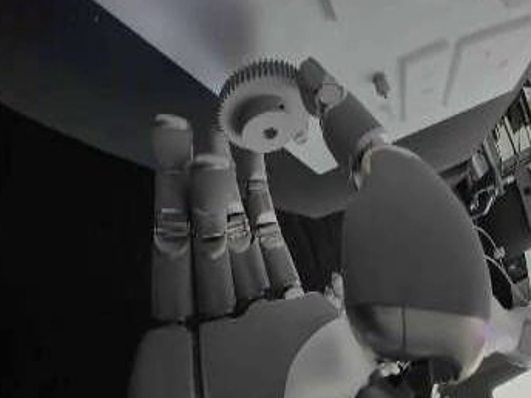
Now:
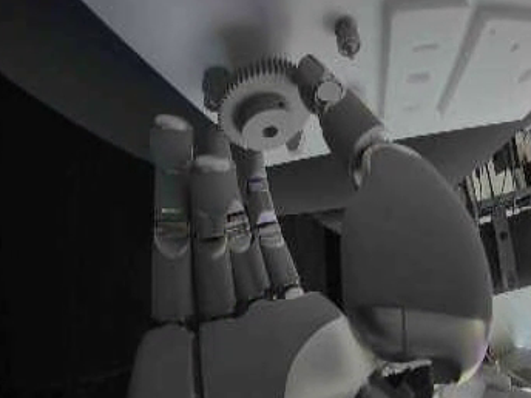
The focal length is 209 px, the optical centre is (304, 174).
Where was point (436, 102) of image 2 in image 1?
[440, 100]
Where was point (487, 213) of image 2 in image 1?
[508, 173]
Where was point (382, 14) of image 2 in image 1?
[399, 65]
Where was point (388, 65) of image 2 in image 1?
[405, 91]
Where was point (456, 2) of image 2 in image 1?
[442, 46]
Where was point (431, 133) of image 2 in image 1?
[441, 120]
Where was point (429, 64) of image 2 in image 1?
[431, 82]
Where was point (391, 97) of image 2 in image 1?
[409, 107]
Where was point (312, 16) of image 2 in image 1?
[359, 76]
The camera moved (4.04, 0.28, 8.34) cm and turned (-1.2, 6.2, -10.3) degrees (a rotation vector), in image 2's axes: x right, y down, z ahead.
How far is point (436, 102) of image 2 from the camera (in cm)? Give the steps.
In image 1: (440, 100)
Lens distortion: too large to triangulate
Depth ≈ 17.1 cm
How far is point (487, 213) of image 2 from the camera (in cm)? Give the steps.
In image 1: (508, 173)
Lens distortion: too large to triangulate
Depth ≈ 84.9 cm
